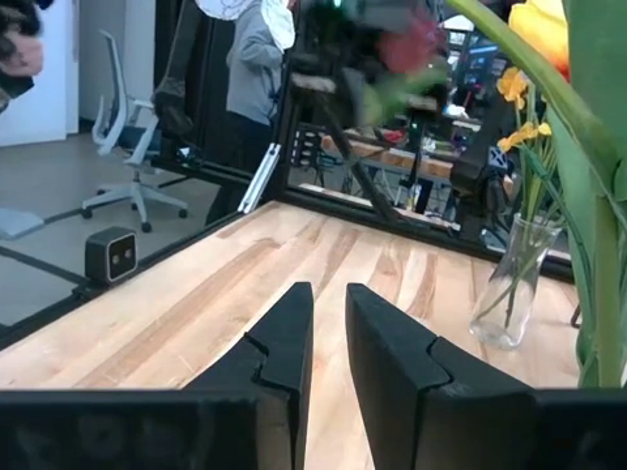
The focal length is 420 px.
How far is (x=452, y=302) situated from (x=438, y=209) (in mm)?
295

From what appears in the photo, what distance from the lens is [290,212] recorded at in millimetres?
772

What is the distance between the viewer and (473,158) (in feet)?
2.202

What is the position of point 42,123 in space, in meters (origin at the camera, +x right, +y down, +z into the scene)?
(-2.307, -0.951, 3.488)

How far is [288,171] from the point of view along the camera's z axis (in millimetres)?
801

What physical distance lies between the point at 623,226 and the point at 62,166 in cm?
383.7

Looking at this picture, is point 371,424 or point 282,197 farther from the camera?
point 282,197

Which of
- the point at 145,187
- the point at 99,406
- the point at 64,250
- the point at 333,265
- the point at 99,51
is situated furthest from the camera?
the point at 99,51

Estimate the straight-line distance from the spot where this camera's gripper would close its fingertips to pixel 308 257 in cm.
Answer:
49.1

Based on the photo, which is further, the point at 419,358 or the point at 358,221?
the point at 358,221

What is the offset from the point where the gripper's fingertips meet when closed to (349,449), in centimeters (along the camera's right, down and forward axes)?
(1.9, 13.5, 19.2)

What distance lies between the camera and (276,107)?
0.864m

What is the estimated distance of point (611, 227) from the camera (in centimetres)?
10.2

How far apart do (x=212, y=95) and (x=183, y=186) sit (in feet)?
8.436

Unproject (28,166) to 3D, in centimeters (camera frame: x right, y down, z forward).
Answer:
(-218.3, -52.5, 313.2)

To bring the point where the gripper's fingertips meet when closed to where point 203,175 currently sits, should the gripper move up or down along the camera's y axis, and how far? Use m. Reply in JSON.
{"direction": "up", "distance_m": 0.140}

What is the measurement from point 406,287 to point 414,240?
20.2cm

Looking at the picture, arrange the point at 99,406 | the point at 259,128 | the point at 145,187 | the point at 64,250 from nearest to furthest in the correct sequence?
the point at 99,406 → the point at 259,128 → the point at 64,250 → the point at 145,187

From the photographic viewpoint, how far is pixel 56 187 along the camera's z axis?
2857 mm

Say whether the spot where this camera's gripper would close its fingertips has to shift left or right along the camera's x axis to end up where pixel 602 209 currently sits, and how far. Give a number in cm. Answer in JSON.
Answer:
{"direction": "right", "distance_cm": 6.2}

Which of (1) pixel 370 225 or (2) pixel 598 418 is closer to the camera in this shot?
(2) pixel 598 418

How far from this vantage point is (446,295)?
57.6cm

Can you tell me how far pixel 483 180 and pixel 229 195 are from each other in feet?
1.517

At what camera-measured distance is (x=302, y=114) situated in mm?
775

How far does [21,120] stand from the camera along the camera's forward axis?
3.342 metres

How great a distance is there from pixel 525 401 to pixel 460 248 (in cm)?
74.0

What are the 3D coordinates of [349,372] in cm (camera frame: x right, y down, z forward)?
(3.2, 12.4, 38.3)
